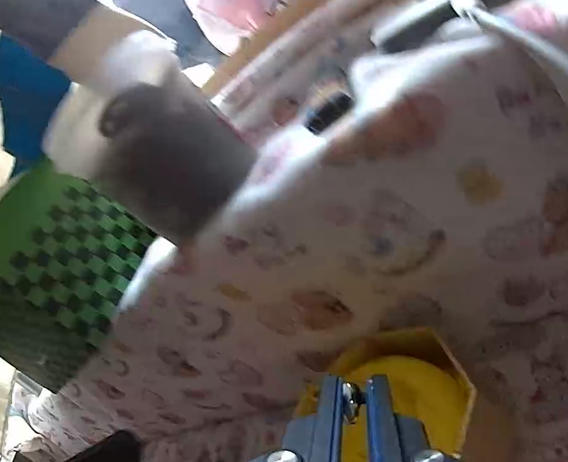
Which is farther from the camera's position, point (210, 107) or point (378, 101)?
point (210, 107)

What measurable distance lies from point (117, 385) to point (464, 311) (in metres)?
0.313

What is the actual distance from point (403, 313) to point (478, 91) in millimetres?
121

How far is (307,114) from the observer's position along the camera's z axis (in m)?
0.166

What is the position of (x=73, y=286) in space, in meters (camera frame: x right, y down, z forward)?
(-0.158, 0.034, 0.251)

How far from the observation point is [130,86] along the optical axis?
17.2 cm

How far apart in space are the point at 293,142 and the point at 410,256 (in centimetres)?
7.6

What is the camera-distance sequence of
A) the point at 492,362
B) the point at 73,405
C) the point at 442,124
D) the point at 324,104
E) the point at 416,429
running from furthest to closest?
the point at 73,405, the point at 492,362, the point at 324,104, the point at 442,124, the point at 416,429

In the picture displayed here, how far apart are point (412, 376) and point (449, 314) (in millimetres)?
40

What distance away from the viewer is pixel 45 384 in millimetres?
319

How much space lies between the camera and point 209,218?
7.89 inches

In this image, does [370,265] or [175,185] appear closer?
[370,265]

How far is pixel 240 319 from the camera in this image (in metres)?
0.219

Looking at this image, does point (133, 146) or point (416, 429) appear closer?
point (416, 429)

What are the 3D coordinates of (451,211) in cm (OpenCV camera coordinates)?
(6.5, -0.9, 14.0)

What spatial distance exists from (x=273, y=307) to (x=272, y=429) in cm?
12.5

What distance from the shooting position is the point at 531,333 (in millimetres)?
169

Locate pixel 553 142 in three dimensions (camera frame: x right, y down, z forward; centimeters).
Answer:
(9.8, -3.8, 11.5)

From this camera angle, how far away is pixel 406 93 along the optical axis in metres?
0.123

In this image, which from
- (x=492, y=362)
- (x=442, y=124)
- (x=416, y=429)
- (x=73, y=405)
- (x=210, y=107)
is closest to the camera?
(x=416, y=429)

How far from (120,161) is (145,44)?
0.064m

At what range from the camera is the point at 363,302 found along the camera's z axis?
7.51 inches

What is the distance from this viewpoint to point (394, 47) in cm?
14.7
